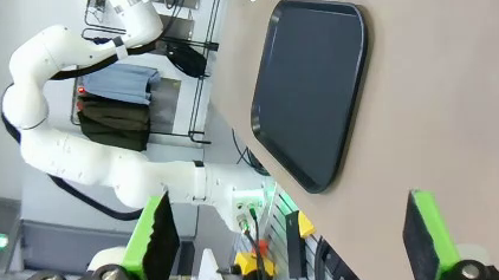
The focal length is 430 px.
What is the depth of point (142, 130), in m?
4.122
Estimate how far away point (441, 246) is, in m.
0.103
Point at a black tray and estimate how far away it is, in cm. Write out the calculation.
Location: (317, 40)
Endpoints: (289, 172), (325, 2)
Size in the image = sqrt((325 - 289)**2 + (172 - 2)**2) = 174 px
Physical size ~ 26.4 cm
Distance = focal length * physical size / size in the image = 430 * 26.4 / 174 = 65.2 cm
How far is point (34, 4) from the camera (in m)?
3.743
